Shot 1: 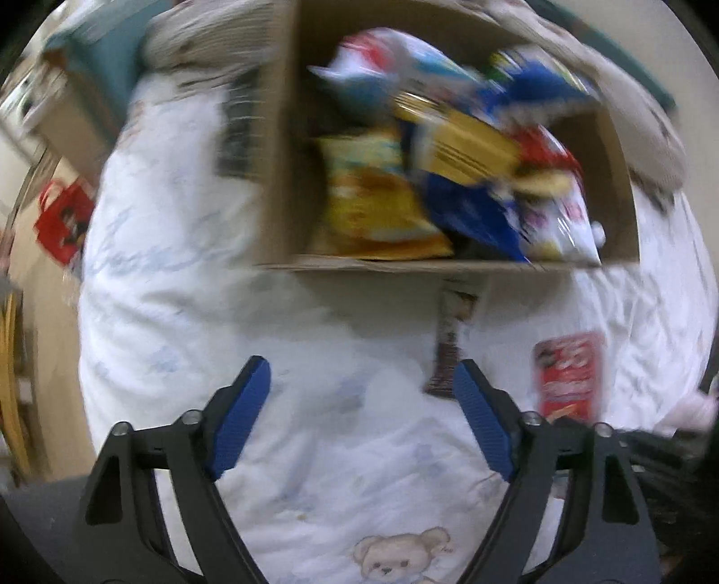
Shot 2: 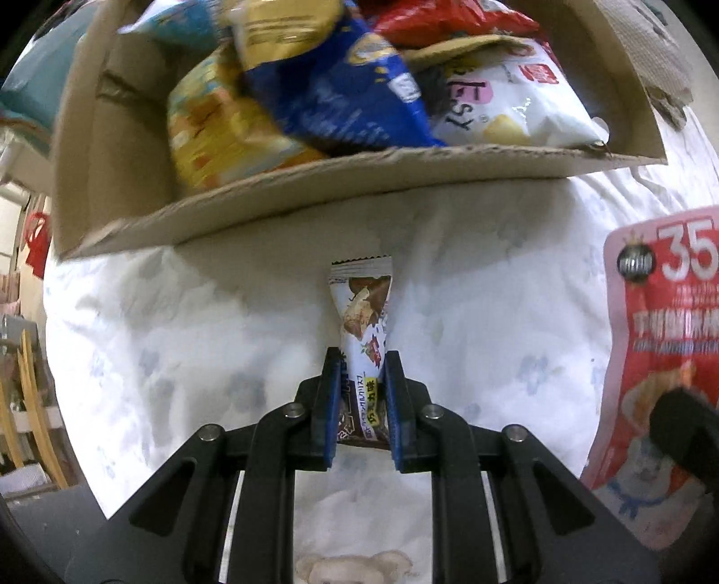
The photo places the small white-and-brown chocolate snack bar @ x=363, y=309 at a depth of four inches.
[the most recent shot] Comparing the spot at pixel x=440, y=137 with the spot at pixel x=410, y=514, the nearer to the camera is the spot at pixel x=440, y=137.
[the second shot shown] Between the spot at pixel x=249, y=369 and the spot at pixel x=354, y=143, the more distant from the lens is the spot at pixel x=249, y=369.
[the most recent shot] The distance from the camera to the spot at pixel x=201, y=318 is five inches.
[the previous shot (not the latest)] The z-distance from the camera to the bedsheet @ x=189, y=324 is seven inches.
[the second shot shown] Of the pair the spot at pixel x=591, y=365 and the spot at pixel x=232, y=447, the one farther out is the spot at pixel x=591, y=365.
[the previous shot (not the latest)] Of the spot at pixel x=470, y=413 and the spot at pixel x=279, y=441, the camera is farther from the spot at pixel x=279, y=441.
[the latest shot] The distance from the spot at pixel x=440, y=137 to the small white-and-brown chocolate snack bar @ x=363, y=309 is three inches.
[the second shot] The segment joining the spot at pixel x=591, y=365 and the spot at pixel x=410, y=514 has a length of five inches.
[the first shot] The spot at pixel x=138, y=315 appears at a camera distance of seven inches.
